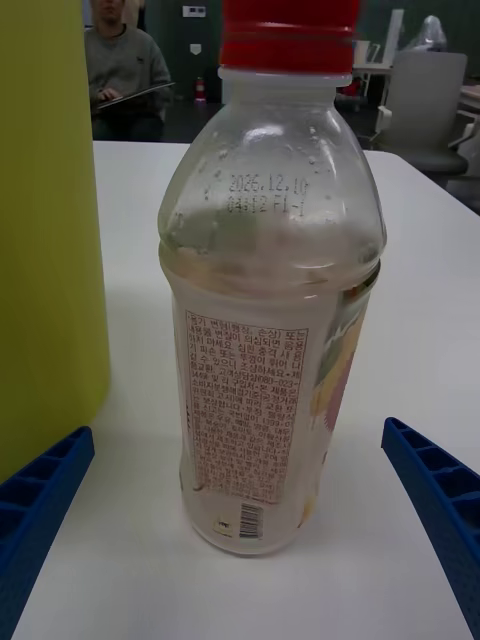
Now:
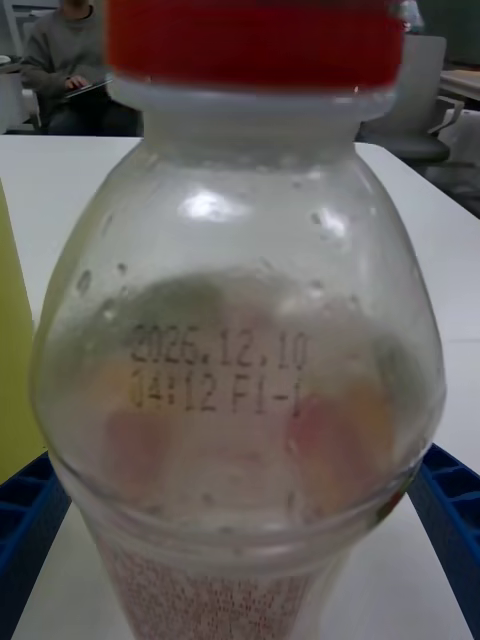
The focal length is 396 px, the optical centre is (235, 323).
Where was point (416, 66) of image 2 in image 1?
[436, 81]
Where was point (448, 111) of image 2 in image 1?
[468, 125]
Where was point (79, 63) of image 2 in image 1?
[111, 77]
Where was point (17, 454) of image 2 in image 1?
[85, 367]
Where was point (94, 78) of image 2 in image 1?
[125, 90]
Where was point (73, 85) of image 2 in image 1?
[105, 97]
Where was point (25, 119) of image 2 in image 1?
hidden
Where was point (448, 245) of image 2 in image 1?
[451, 238]
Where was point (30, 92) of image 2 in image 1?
hidden
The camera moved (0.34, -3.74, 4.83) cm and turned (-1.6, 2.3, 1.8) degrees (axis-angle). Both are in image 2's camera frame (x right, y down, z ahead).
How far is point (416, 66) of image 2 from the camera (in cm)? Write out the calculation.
In image 1: (436, 81)
Lens distortion: small
Without the rotation = (436, 81) rotated by (1.6, -2.3, -1.8) degrees = (412, 64)
Disparity in x = 412 - 416 = -4 px, too small to triangulate
Depth: about 216.5 cm
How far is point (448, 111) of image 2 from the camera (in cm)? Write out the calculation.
In image 1: (468, 125)
Lens distortion: small
Without the rotation = (468, 125) rotated by (1.6, -2.3, -1.8) degrees = (444, 109)
Disparity in x = 444 - 448 = -4 px, too small to triangulate
Depth: about 233.0 cm
